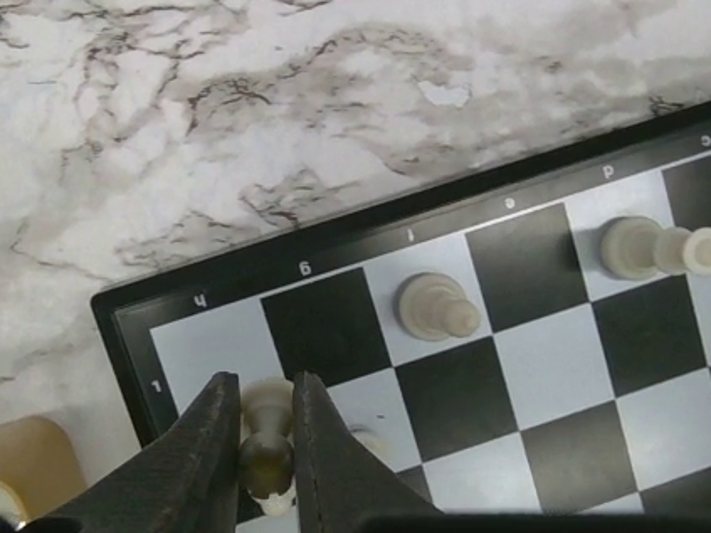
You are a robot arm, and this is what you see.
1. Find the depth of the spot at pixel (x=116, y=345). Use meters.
0.21 m
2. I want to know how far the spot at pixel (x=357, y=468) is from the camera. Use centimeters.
9 cm
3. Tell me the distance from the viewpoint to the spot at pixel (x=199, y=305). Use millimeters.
208 mm
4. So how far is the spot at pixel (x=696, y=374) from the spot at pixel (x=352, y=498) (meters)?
0.19 m
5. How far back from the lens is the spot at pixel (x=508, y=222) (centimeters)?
22 cm
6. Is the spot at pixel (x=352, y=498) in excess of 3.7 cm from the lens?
yes
